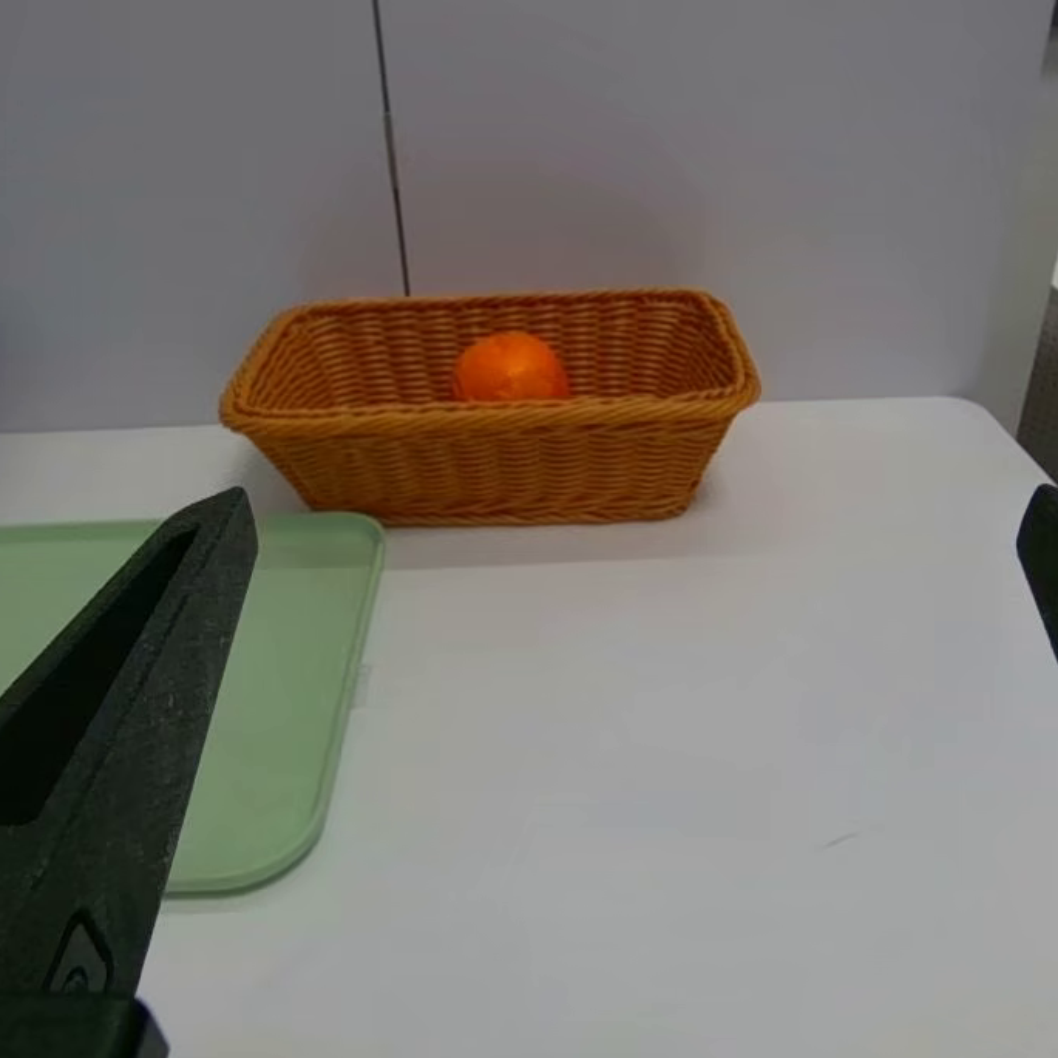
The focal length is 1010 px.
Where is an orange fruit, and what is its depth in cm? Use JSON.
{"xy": [508, 365], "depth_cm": 58.3}
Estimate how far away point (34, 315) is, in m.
0.684
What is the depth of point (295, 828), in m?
0.393
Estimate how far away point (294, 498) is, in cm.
62.5
